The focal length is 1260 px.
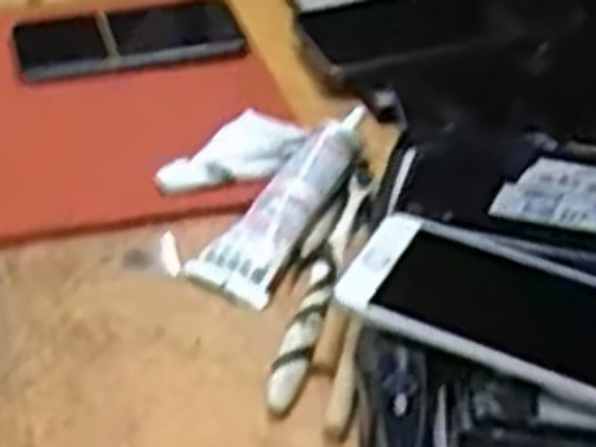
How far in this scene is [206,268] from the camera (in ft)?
2.028

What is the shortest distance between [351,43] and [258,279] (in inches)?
9.05

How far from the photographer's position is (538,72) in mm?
1020

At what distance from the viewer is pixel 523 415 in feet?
1.715

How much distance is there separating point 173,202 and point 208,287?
64 millimetres

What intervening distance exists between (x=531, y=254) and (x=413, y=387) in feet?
0.350

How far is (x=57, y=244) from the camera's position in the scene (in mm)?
631

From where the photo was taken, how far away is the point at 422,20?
813 millimetres

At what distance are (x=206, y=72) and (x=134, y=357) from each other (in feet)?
0.723

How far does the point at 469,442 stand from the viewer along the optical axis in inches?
20.47

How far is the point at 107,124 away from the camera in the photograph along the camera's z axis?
2.306 ft

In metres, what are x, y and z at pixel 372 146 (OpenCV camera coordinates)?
(0.040, -0.043, 0.695)

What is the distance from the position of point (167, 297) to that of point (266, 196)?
0.247 feet

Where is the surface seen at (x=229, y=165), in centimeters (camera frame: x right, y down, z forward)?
(-3.7, -3.1, 67.8)

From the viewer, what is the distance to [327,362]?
57.3cm

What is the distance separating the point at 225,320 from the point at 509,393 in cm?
14.2

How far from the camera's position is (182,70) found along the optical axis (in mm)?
742

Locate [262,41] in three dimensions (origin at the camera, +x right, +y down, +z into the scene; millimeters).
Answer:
(-23, -118, 814)
